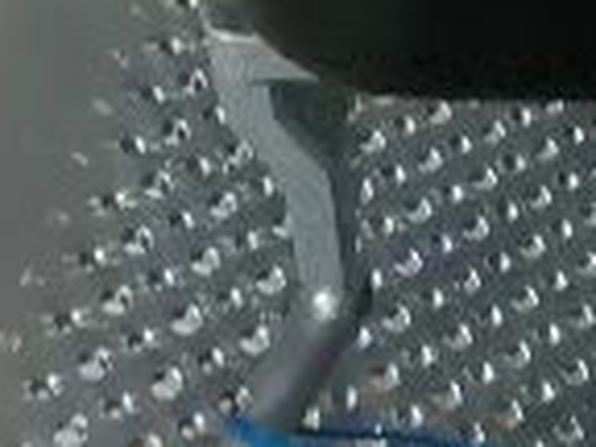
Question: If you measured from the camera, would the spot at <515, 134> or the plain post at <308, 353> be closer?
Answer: Comparing how far the spot at <515, 134> and the plain post at <308, 353> are from the camera, the nearer is the plain post at <308, 353>.

